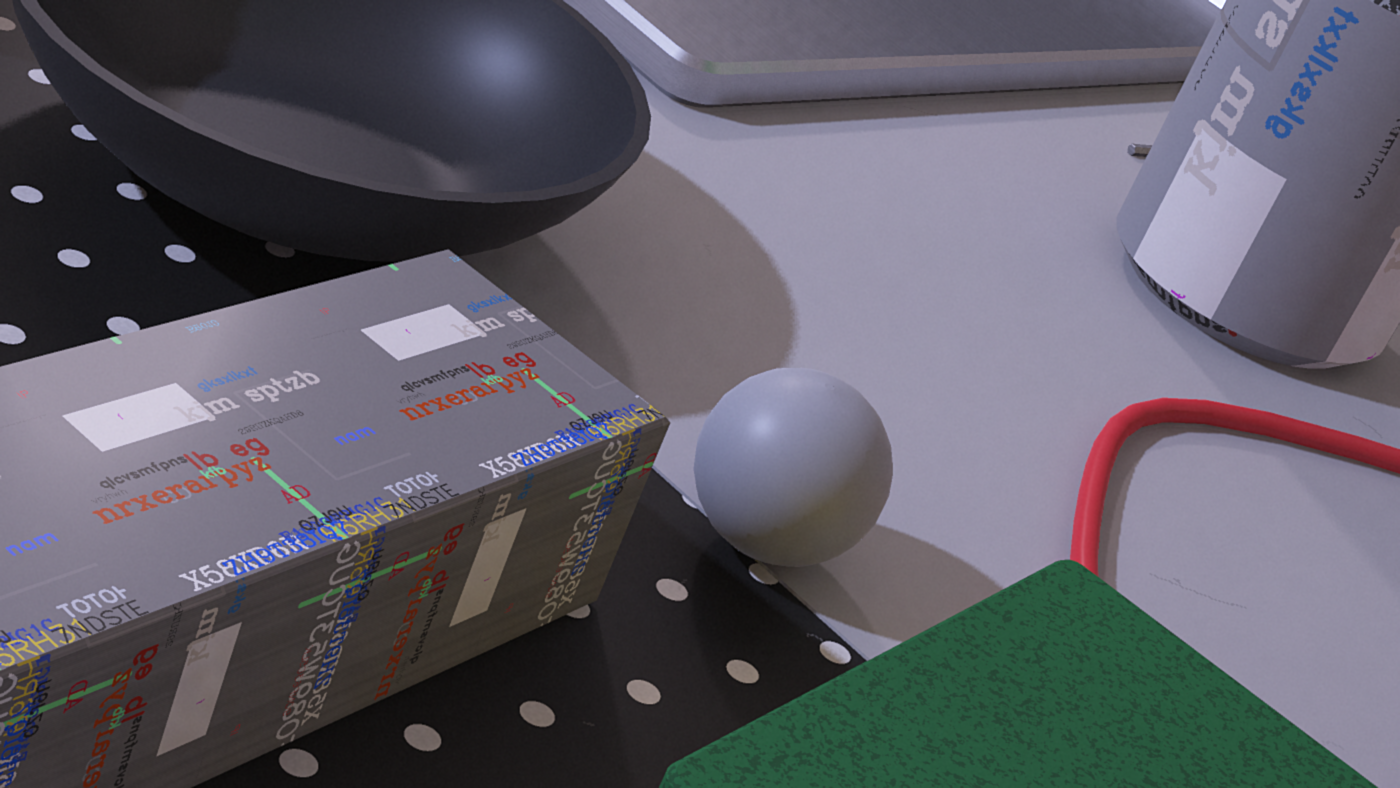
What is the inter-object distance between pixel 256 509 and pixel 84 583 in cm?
3.0

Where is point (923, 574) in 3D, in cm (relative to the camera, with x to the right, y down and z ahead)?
(3.9, 3.2, 42.2)

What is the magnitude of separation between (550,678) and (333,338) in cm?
6.1

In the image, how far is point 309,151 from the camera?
0.463 meters

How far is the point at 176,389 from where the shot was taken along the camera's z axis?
1.066 feet

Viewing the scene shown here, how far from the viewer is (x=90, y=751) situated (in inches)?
11.48

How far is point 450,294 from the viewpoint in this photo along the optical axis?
0.371 meters

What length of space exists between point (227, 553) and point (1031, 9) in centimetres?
40.6

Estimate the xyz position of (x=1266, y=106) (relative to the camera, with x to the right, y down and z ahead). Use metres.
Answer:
(0.123, -0.062, 0.521)

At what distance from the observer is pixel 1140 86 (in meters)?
0.671

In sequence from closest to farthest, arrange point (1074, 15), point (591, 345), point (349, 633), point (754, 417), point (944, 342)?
point (349, 633) < point (754, 417) < point (591, 345) < point (944, 342) < point (1074, 15)

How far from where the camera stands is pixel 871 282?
510mm

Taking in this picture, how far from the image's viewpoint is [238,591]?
0.972ft

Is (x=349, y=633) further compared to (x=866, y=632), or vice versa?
(x=866, y=632)

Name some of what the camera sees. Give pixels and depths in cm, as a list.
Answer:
- bowl [352, 113]: 48.2 cm

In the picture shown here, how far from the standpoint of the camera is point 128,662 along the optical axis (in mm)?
286

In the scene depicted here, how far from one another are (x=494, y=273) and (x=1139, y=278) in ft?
0.577

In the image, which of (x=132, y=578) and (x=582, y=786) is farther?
(x=582, y=786)
